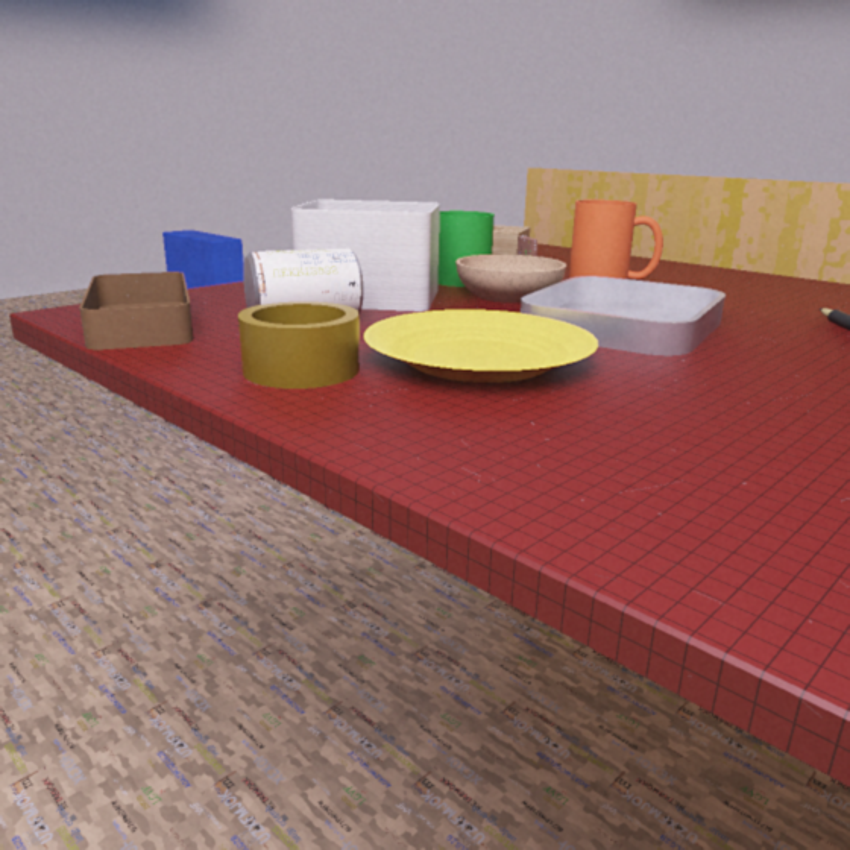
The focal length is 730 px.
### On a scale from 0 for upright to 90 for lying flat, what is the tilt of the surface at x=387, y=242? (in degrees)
0

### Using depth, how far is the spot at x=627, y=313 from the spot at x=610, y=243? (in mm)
116

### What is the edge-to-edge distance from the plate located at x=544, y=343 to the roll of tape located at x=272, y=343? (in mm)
6

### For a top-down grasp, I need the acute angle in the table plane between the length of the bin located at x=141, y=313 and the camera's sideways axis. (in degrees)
71

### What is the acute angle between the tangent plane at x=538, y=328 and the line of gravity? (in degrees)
62

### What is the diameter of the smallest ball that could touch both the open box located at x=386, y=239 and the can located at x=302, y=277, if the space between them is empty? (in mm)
19

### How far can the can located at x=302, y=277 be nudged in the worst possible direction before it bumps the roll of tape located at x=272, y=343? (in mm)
80

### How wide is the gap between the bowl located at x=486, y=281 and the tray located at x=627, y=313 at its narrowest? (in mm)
12

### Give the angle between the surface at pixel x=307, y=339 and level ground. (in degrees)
90

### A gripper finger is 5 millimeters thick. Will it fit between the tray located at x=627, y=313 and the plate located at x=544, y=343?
Yep

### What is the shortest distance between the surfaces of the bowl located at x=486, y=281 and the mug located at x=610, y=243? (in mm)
14

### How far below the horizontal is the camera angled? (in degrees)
21

